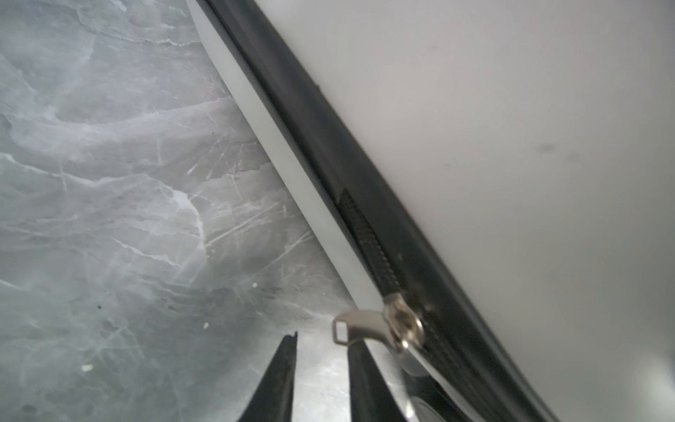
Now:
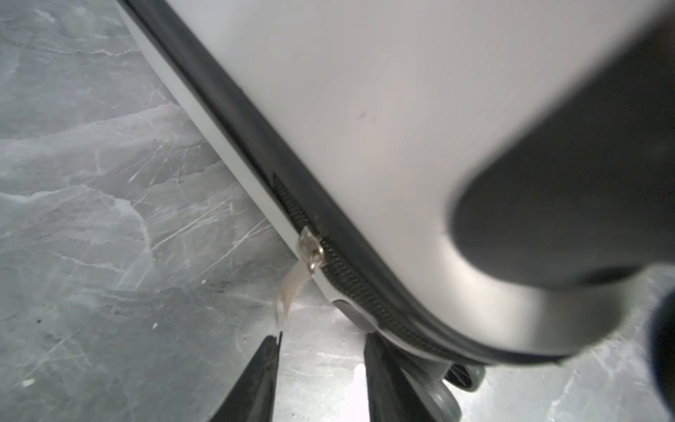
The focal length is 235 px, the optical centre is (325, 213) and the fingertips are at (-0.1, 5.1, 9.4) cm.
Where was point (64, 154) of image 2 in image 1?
[129, 142]
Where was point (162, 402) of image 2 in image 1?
[210, 407]
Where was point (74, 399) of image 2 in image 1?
[127, 391]
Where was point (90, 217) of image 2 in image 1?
[150, 206]
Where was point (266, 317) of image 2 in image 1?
[316, 330]
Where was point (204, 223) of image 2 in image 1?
[257, 224]
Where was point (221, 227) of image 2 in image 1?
[274, 229]
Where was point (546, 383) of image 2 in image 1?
out of view
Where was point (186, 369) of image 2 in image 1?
[234, 376]
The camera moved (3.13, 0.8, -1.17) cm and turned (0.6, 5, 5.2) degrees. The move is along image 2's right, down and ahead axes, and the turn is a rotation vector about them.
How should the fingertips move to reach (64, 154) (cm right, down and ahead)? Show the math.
Same point in image 1: (129, 142)
Lens distortion: small
With the camera's turn undone = (129, 142) rotated by (-0.6, -5, -5.2) degrees = (86, 159)
Shift in x = 86 - 64 = 22 px
Pixels from centre = 86 - 325 = -239 px
Depth = (focal length × move right - pixels from centre × move ahead) / shift = (235 × 3.13 - (-239) × (-1.17)) / 22 = (735.55 - 279.63) / 22 = 455.92 / 22 = 20.7 cm
Right of the camera ≈ -23.1 cm
Down from the camera ≈ -4.9 cm
From the fingertips = (right, down, depth) - fingertips = (-23.1, -4.9, 20.7) - (-0.1, 5.1, 9.4) = (-23.0, -10.0, 11.3) cm
Is that point where the fingertips would close? no
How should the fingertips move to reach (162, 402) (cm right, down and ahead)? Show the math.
Same point in image 1: (210, 407)
Lens distortion: small
With the camera's turn undone = (210, 407) rotated by (-0.6, -5, -5.2) degrees = (202, 431)
Shift in x = 202 - 162 = 40 px
Pixels from centre = 202 - 325 = -123 px
Depth = (focal length × move right - pixels from centre × move ahead) / shift = (235 × 3.13 - (-123) × (-1.17)) / 40 = (735.55 - 143.91) / 40 = 591.64 / 40 = 14.8 cm
Right of the camera ≈ -10.3 cm
Down from the camera ≈ 11.1 cm
From the fingertips = (right, down, depth) - fingertips = (-10.3, 11.1, 14.8) - (-0.1, 5.1, 9.4) = (-10.2, 6.0, 5.4) cm
Is that point where the fingertips would close? no
